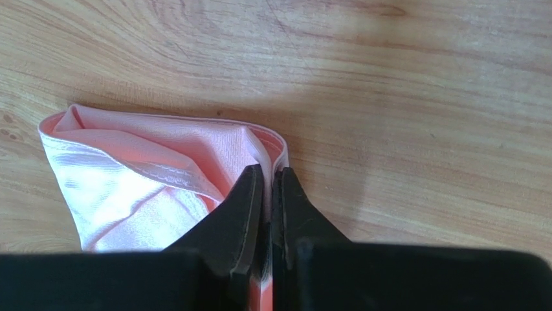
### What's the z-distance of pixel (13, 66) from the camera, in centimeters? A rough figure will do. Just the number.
19

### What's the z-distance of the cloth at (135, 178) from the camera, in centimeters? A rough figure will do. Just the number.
19

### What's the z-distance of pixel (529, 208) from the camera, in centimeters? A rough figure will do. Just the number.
16

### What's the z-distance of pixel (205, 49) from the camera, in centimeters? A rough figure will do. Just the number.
16

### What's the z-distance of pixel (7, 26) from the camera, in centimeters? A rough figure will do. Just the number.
18

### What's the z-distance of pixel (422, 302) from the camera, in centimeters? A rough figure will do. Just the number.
3

